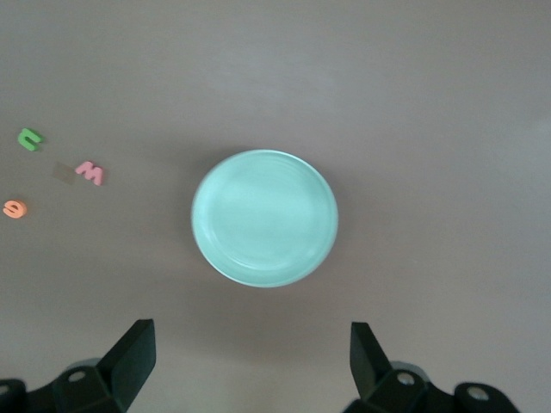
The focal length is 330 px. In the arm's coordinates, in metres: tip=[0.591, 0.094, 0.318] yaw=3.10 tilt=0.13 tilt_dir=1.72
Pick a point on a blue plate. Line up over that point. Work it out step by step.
Blue plate: at (264, 215)
Where the gripper would land: (261, 195)
Gap right in the picture ~ 0.003 m
Gap up in the picture ~ -0.029 m
Picture right, in the arm's axes = (cos(yaw), sin(yaw)) = (cos(3.10), sin(3.10)) = (-0.999, 0.042)
Picture up, in the arm's axes = (-sin(yaw), cos(yaw)) = (-0.042, -0.999)
Move = gap right * picture right + gap up * picture up = 0.003 * (-0.999, 0.042) + (-0.029) * (-0.042, -0.999) = (-0.002, 0.029) m
New position = tip + move = (0.591, 0.094) + (-0.002, 0.029) = (0.589, 0.123) m
Distance to move = sqrt((-0.002)**2 + 0.029**2) = 0.029 m
Already lined up (within 0.02 m)? 0.029 >= 0.02, so no
